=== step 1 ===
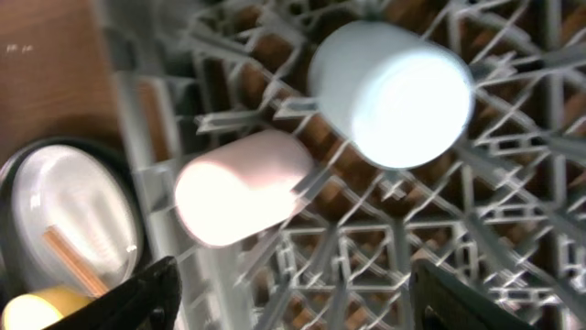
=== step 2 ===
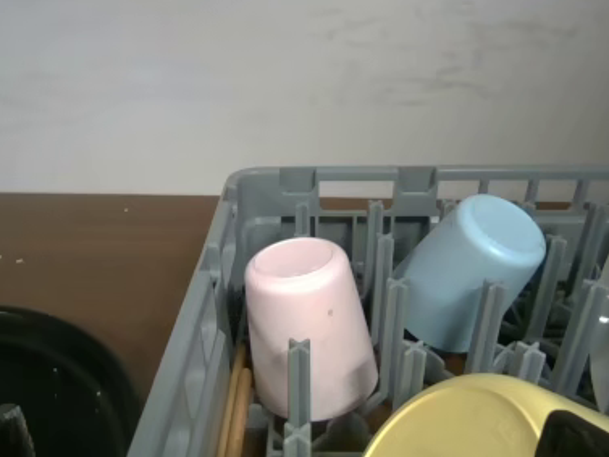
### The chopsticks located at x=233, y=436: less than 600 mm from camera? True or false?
True.

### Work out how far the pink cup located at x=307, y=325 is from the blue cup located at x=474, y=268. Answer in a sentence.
The pink cup located at x=307, y=325 and the blue cup located at x=474, y=268 are 107 mm apart.

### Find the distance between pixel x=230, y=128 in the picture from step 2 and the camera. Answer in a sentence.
Along the camera's viewing axis, pixel x=230, y=128 in the picture from step 2 is 608 mm out.

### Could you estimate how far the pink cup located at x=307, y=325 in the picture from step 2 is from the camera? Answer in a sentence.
The pink cup located at x=307, y=325 in the picture from step 2 appears at a camera distance of 271 mm.

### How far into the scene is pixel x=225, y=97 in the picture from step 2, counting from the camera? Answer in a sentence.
The distance between the camera and pixel x=225, y=97 in the picture from step 2 comes out to 592 mm.

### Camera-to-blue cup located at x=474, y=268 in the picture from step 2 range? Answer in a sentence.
In camera coordinates, the blue cup located at x=474, y=268 in the picture from step 2 has a depth of 308 mm.

